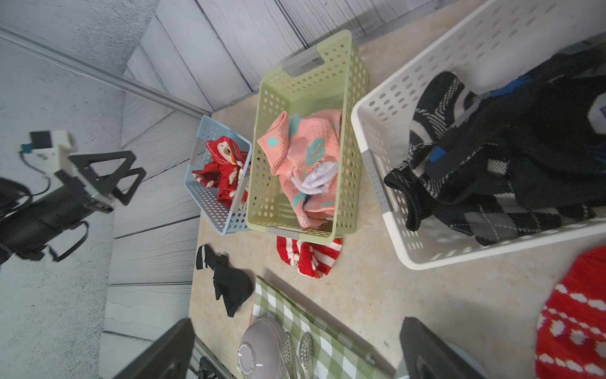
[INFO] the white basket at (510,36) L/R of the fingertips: right
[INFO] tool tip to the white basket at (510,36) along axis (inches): 8.9
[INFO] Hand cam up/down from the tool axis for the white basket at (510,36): up
